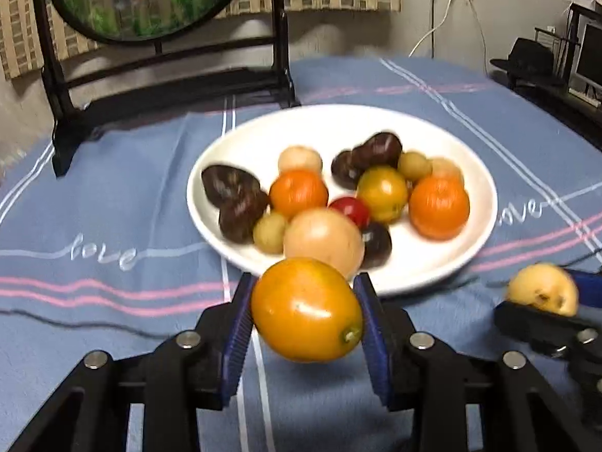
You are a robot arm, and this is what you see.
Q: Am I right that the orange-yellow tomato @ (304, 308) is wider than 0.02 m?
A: yes
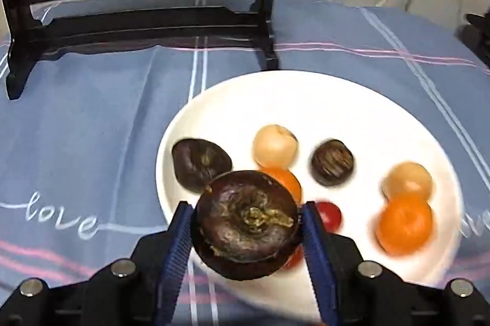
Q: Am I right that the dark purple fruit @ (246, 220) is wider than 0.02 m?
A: yes
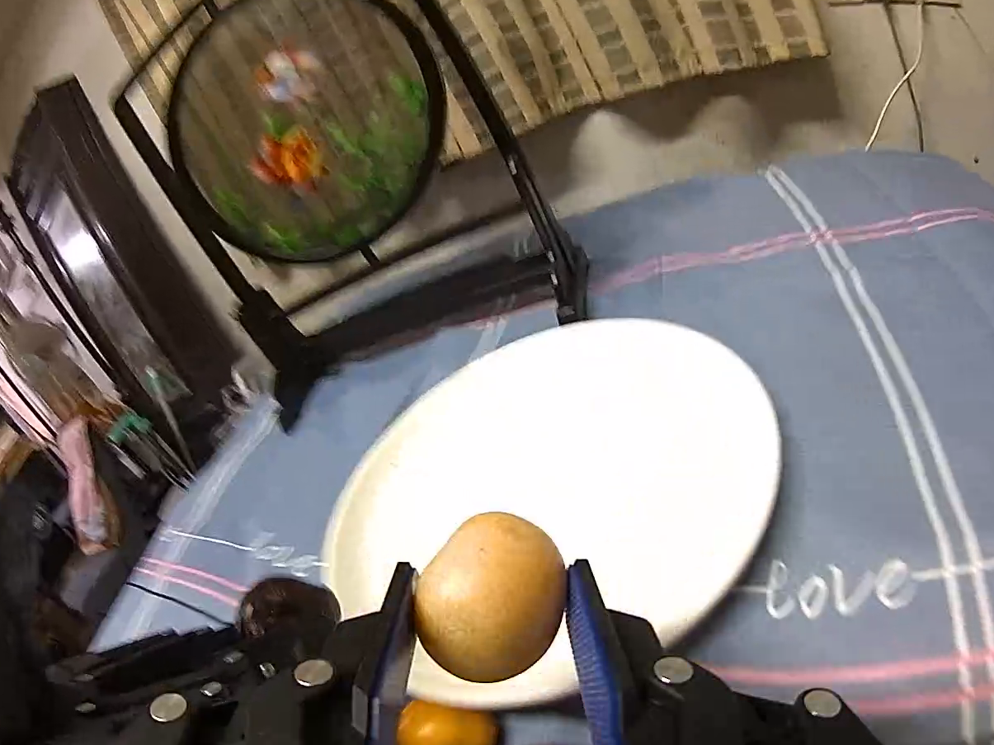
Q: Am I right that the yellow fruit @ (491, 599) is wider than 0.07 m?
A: no
